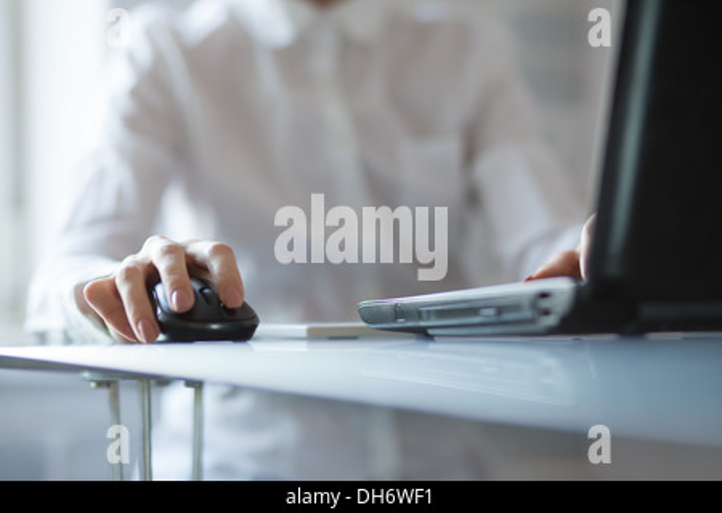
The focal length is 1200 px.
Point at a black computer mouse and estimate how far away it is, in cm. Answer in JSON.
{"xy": [202, 316], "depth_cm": 80.5}
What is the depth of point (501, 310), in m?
0.669
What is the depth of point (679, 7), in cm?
61.5
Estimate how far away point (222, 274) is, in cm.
81.7
